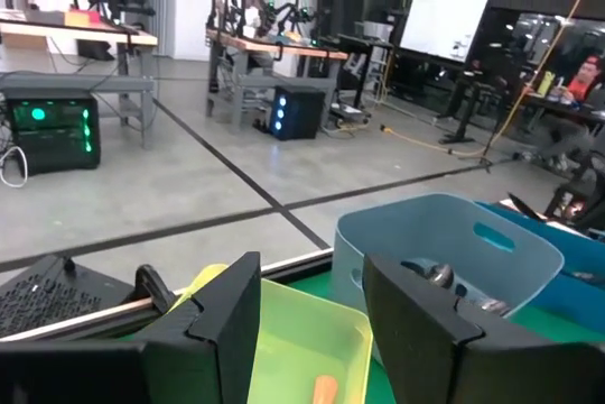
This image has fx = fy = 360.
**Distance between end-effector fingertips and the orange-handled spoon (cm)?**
29.5 centimetres

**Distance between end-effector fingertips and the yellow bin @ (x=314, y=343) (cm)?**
31.6 centimetres

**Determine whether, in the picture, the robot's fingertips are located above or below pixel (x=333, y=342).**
above

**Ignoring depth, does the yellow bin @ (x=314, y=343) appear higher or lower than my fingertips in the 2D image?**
lower

